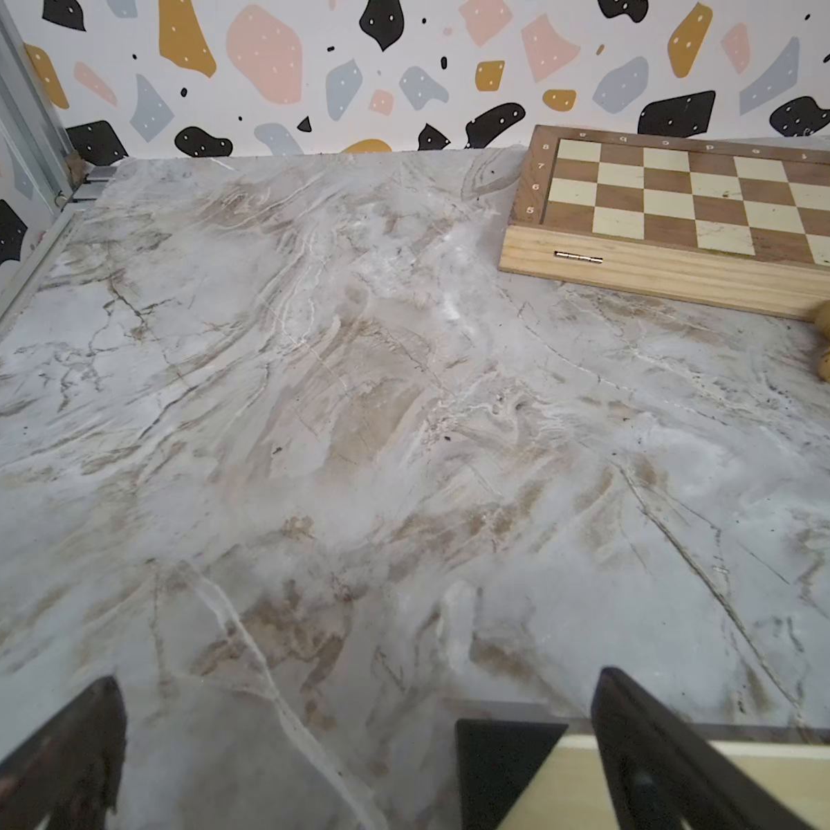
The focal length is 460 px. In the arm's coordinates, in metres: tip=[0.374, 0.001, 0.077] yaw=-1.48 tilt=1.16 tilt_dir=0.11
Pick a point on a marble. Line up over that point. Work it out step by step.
Marble: pixel (339, 482)
Spot straight below the gripper: (371, 746)
Gap right in the image ≈ -0.012 m
Gap up in the image ≈ 0.090 m
Image right, in the arm's axes = (cos(yaw), sin(yaw)) = (cos(-1.48), sin(-1.48)) = (0.091, -0.996)
Image up, in the arm's axes = (-sin(yaw), cos(yaw)) = (0.996, 0.091)
Move = gap right × image right + gap up × image up = -0.012 × (0.091, -0.996) + 0.090 × (0.996, 0.091) = (0.089, 0.020) m
New position = tip + move = (0.374, 0.001) + (0.089, 0.020) = (0.463, 0.021) m
Distance to move = √(0.089² + 0.020²) = 0.091 m
Lined up to begin with (within 0.02 m)? 0.091 ≥ 0.02, so no
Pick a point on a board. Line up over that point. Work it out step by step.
Board: pixel (718, 223)
Spot straight below the gripper: (371, 746)
Gap right in the image ≈ 0.187 m
Gap up in the image ≈ 0.215 m
Image right, in the arm's axes = (cos(yaw), sin(yaw)) = (cos(-1.48), sin(-1.48)) = (0.091, -0.996)
Image up, in the arm's axes = (-sin(yaw), cos(yaw)) = (0.996, 0.091)
Move = gap right × image right + gap up × image up = 0.187 × (0.091, -0.996) + 0.215 × (0.996, 0.091) = (0.231, -0.167) m
New position = tip + move = (0.374, 0.001) + (0.231, -0.167) = (0.605, -0.166) m
Distance to move = √(0.231² + (-0.167)²) = 0.285 m
Lined up to begin with (within 0.02 m)? 0.285 ≥ 0.02, so no
